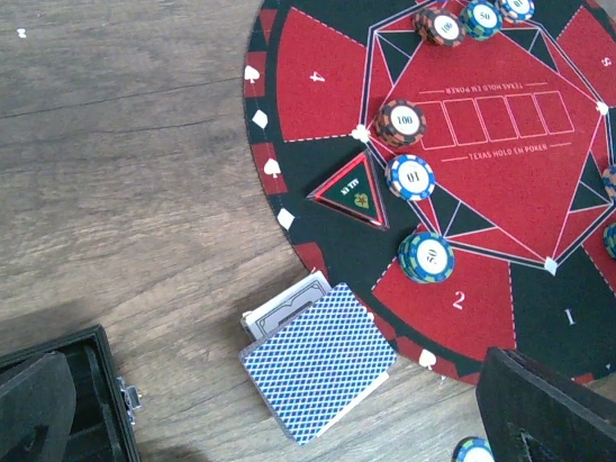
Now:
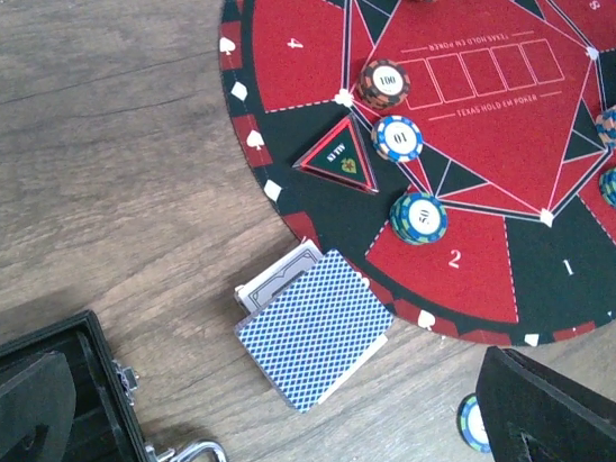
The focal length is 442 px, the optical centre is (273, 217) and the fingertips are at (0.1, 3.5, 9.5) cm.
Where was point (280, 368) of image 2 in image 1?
[282, 398]
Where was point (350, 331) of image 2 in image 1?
[353, 365]
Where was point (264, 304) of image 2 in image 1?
[271, 332]
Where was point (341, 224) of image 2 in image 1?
[350, 257]
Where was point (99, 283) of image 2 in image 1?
[109, 298]
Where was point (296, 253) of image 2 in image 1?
[304, 283]
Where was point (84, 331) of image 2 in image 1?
[93, 346]
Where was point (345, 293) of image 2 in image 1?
[351, 328]
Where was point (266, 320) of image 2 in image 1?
[272, 349]
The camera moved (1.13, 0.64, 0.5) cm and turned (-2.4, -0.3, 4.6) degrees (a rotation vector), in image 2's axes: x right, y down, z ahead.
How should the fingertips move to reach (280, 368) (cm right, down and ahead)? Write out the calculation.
Match in image 1: (282, 398)
Lens distortion: small
Corrected for the turn = (282, 398) rotated by (2.4, 0.3, -4.6) degrees = (298, 375)
Disparity in x = 298 − 280 = 18 px
Pixels from centre = 298 − 273 = 25 px
Depth = (focal length × move right − pixels from centre × move ahead) / disparity = (442 × 1.13 − 25 × 0.5) / 18 = (499.46 − 12.5) / 18 = 486.96 / 18 = 27.1 cm
Right of the camera = (x − centre x) × depth / focal length = (280 − 273) × 27.1 / 442 = 0.4 cm
Down from the camera = (y − centre y) × depth / focal length = (368 − 217) × 27.1 / 442 = 9.3 cm
Offset = (right, down, depth) − fingertips = (0.4, 9.3, 27.1) − (0.1, 3.5, 9.5) = (0.3, 5.8, 17.6) cm
Between the fingers? no
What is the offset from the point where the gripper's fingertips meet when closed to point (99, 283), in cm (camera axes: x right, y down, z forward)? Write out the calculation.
Match in image 1: (109, 298)
Lens distortion: small
Corrected for the turn = (109, 298) rotated by (2.4, 0.3, -4.6) degrees = (119, 292)
Disparity in x = 119 − 99 = 20 px
Pixels from centre = 119 − 273 = -154 px
Depth = (focal length × move right − pixels from centre × move ahead) / disparity = (442 × 1.13 − (-154) × 0.5) / 20 = (499.46 − (-77)) / 20 = 576.46 / 20 = 28.8 cm
Right of the camera = (x − centre x) × depth / focal length = (99 − 273) × 28.8 / 442 = -11.3 cm
Down from the camera = (y − centre y) × depth / focal length = (283 − 217) × 28.8 / 442 = 4.3 cm
Offset = (right, down, depth) − fingertips = (-11.3, 4.3, 28.8) − (0.1, 3.5, 9.5) = (-11.4, 0.8, 19.3) cm
Between the fingers? no
